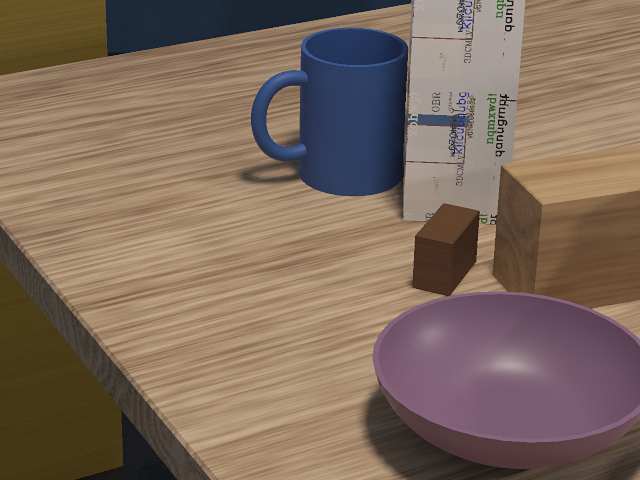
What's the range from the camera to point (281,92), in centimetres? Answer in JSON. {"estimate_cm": 127.8}
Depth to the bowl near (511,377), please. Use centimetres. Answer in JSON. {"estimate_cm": 92.5}
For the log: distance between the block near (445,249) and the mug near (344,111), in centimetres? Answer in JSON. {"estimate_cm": 14.5}
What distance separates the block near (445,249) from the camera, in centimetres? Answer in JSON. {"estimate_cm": 99.8}
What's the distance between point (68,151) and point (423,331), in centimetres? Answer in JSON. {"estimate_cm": 36.0}
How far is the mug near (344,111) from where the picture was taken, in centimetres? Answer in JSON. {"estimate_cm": 109.9}
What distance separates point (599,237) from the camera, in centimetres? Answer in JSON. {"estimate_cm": 98.1}
